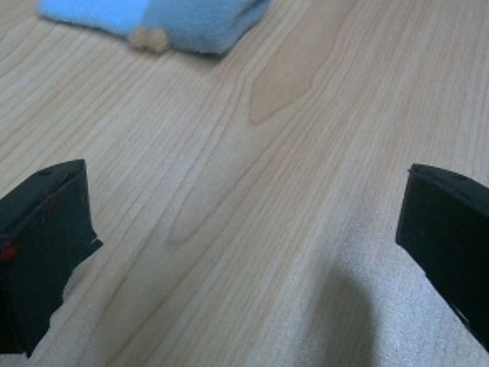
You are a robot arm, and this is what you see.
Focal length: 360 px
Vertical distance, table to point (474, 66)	0.0 cm
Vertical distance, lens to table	10.9 cm
